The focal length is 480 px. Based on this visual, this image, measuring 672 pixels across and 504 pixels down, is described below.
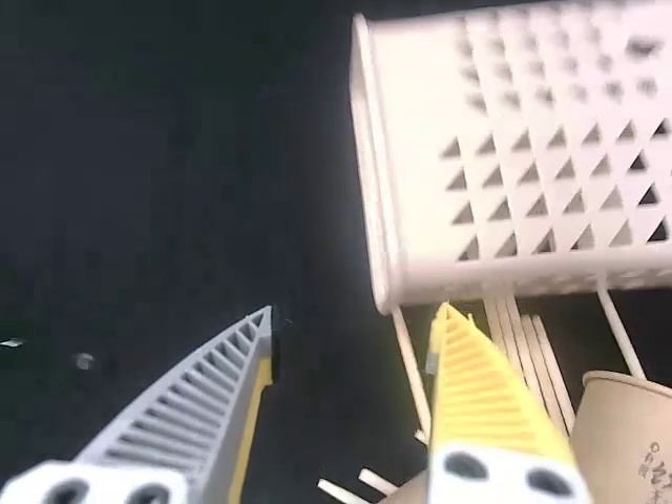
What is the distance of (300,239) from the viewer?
0.26m

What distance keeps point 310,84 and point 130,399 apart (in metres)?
0.20

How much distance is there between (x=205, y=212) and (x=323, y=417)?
12.7 centimetres

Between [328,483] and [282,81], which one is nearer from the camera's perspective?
[328,483]

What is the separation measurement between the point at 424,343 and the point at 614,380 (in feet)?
0.28

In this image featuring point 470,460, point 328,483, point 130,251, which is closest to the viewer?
point 470,460

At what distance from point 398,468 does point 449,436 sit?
16.2cm

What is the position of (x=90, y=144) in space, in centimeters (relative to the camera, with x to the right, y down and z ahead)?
(-13.8, -6.0, 28.5)

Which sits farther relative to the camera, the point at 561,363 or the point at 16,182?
the point at 16,182

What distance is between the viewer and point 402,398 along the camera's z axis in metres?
0.24

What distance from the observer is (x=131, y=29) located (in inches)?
12.34

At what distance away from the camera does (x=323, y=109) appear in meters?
0.29

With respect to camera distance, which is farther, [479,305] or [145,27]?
[145,27]

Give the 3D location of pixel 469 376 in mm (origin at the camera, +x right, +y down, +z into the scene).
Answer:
(31, 28, 102)

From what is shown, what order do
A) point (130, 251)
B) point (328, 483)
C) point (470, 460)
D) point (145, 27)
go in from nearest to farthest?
point (470, 460)
point (328, 483)
point (130, 251)
point (145, 27)

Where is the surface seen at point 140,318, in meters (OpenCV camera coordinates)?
(-0.096, 0.038, 0.250)

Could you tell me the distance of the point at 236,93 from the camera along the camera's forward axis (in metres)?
0.29

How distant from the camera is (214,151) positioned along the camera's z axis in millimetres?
280

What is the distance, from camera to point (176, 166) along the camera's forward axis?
0.910 ft

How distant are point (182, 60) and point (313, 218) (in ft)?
0.45

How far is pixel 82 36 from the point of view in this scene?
313 mm

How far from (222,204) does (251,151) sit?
3.6 centimetres

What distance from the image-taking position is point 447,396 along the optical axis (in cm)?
9.6
